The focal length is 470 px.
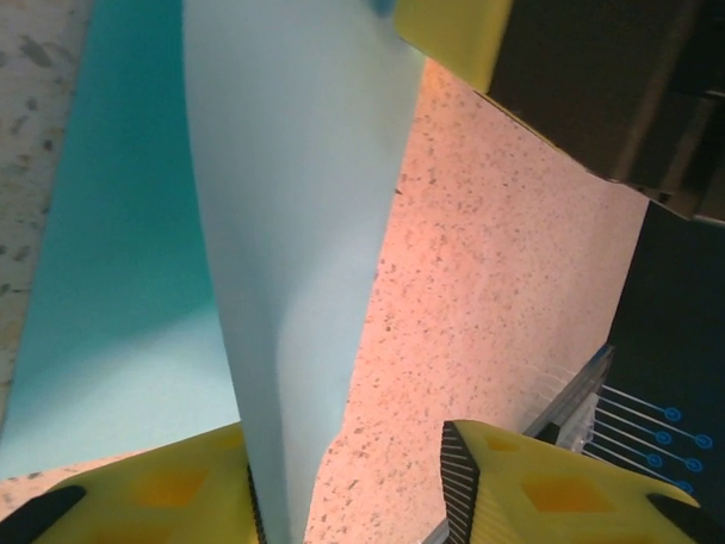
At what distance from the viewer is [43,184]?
0.081 metres

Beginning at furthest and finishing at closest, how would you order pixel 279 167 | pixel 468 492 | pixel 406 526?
pixel 406 526 → pixel 279 167 → pixel 468 492

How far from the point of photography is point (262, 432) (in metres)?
0.082

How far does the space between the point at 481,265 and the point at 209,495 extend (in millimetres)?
189

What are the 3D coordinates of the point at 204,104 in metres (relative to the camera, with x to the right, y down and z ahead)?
(-0.034, -0.036, 0.099)

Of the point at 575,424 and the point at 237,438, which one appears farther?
the point at 575,424

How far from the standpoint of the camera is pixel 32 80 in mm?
76

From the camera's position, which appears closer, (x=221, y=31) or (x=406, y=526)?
(x=221, y=31)

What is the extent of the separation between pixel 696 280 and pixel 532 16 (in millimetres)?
558

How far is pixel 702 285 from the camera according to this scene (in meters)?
0.523

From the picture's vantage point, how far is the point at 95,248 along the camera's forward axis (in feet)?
0.300

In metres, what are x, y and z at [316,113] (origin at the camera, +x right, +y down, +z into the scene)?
(-0.012, -0.042, 0.124)

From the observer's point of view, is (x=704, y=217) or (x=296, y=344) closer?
(x=704, y=217)

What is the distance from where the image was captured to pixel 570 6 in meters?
0.088

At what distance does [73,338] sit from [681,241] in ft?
1.988

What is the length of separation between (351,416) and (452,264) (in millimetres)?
79

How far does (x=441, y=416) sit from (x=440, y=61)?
19.4 centimetres

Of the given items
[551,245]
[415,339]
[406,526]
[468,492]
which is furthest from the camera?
[551,245]

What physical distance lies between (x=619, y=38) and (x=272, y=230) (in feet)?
0.289

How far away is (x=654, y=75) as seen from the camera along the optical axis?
0.287ft

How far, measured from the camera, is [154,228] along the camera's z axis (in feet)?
0.325

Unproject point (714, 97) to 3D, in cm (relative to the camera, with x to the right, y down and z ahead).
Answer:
(6.9, -3.4, 9.0)

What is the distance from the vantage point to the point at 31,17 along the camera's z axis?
73mm
